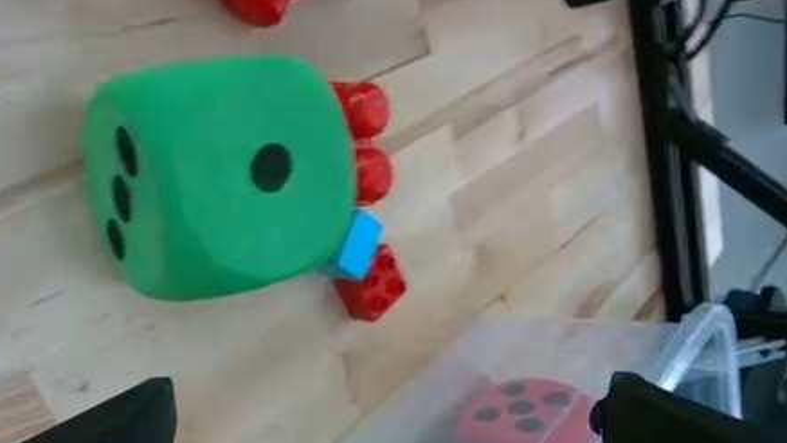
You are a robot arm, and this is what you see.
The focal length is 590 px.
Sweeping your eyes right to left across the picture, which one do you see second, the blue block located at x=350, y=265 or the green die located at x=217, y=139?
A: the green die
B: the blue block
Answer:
A
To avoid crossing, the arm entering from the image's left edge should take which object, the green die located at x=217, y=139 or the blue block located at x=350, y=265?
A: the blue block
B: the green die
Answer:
B
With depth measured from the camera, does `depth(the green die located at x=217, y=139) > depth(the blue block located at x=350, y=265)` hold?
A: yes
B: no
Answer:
B
